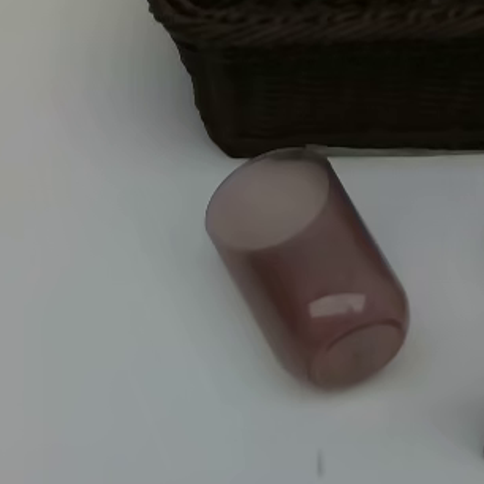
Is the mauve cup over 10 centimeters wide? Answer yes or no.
no
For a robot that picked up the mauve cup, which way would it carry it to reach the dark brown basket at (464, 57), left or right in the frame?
right
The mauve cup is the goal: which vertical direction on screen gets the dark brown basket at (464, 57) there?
down
